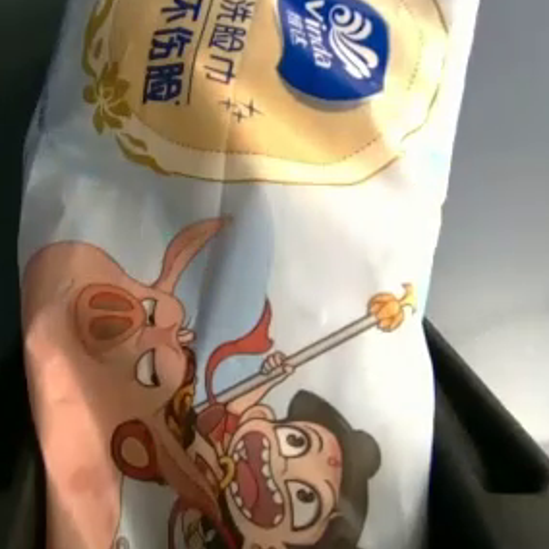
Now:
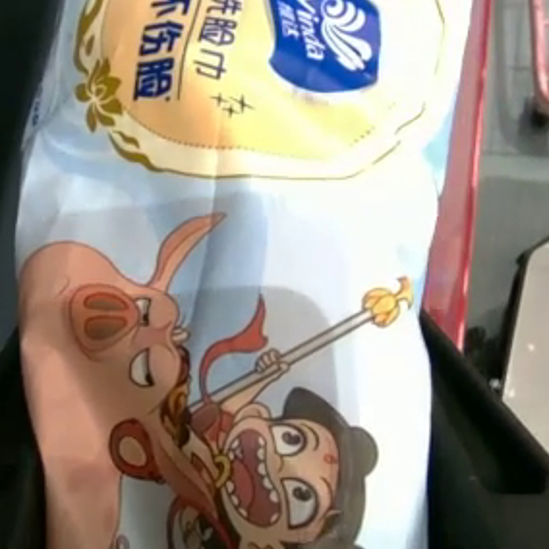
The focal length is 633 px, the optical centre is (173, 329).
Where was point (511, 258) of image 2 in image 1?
hidden
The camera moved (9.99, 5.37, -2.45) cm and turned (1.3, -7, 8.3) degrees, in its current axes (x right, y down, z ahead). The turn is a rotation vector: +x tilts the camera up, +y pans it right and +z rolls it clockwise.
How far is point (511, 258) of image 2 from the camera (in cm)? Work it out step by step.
In image 1: hidden, so can't triangulate
Depth ≈ 103.5 cm
